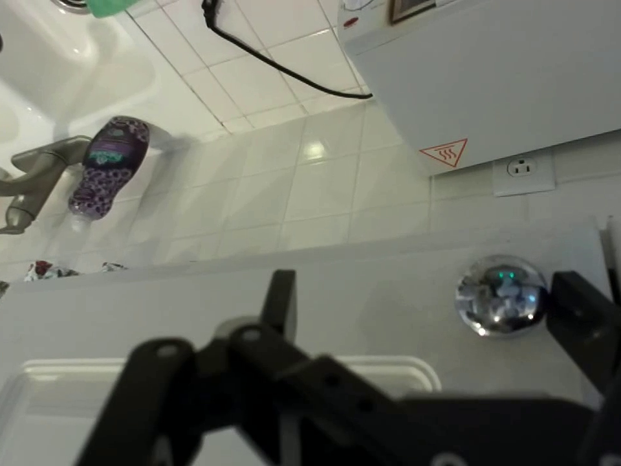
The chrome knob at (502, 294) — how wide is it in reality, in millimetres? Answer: 31 millimetres
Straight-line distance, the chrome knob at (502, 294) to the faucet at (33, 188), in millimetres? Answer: 1057 millimetres
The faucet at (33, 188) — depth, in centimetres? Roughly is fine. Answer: 97 centimetres
